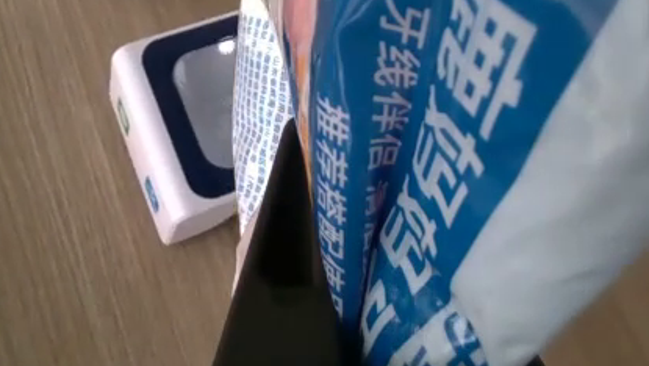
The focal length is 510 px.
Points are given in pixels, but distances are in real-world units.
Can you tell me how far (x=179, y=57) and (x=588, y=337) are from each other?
30.9 centimetres

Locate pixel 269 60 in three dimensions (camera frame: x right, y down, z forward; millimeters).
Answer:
(-12, -28, 113)

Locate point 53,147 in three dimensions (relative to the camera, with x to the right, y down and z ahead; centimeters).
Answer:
(-14.6, -1.9, 26.6)

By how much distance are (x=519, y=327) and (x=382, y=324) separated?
2.0 centimetres

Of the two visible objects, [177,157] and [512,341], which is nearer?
[512,341]

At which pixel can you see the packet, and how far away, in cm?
(482, 114), 4.9 cm

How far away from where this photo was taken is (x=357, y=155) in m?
0.06

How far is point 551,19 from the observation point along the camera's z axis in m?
0.04

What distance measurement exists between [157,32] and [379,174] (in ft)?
0.92

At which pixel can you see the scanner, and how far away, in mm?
(191, 122), 235 mm

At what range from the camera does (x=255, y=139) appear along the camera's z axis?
125mm

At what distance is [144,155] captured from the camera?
0.23 meters

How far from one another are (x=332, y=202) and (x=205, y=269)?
221 mm

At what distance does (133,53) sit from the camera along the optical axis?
240mm

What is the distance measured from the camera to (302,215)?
0.293 ft

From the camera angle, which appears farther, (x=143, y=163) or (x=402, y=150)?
(x=143, y=163)

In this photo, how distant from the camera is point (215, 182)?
23.1cm

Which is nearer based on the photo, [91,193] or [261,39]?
[261,39]

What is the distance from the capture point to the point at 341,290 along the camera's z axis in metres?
0.07
